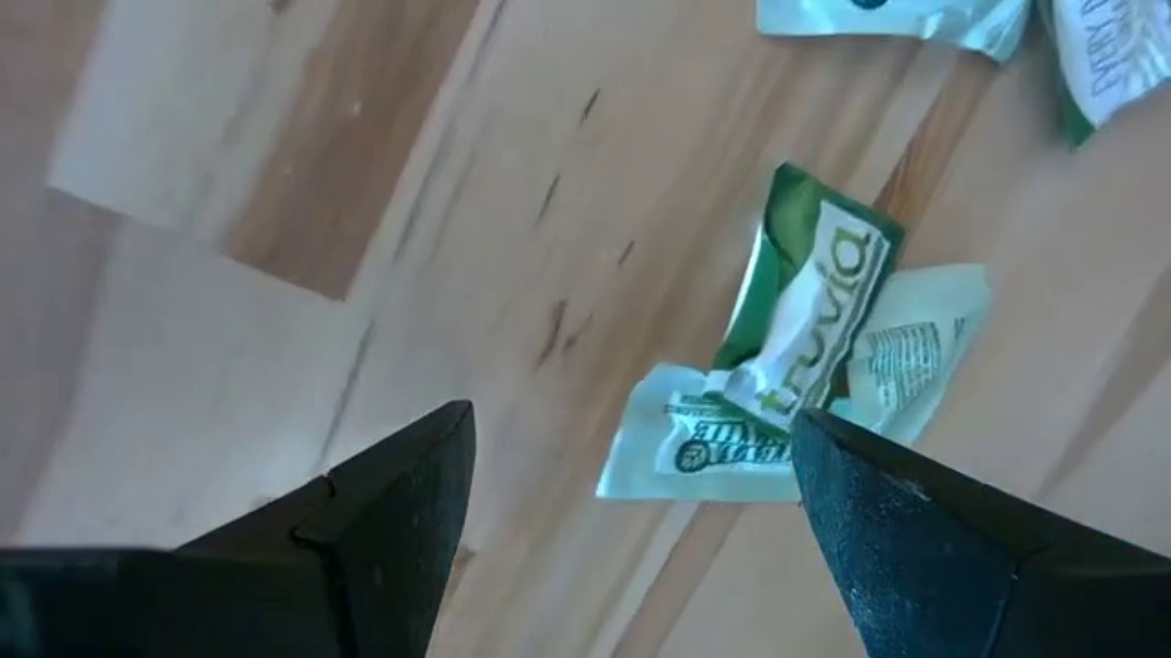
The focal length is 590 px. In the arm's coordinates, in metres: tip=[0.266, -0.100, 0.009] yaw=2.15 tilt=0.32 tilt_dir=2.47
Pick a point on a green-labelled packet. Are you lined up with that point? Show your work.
Green-labelled packet: pixel (827, 240)
Where the gripper would land: (615, 408)
Offset right in the picture ≈ 0.040 m
Offset up in the picture ≈ 0.034 m
Picture right, in the arm's axes = (cos(yaw), sin(yaw)) = (cos(2.15), sin(2.15)) = (-0.547, 0.837)
Picture up, in the arm's axes = (-sin(yaw), cos(yaw)) = (-0.837, -0.547)
Move = offset right · picture right + offset up · picture up = 0.040 · (-0.547, 0.837) + 0.034 · (-0.837, -0.547) = (-0.050, 0.015) m
New position = tip + move = (0.266, -0.100) + (-0.050, 0.015) = (0.216, -0.085) m
Length of the move = √((-0.050)² + 0.015²) = 0.052 m
Lined up (within 0.02 m)? 0.052 ≥ 0.02, so no
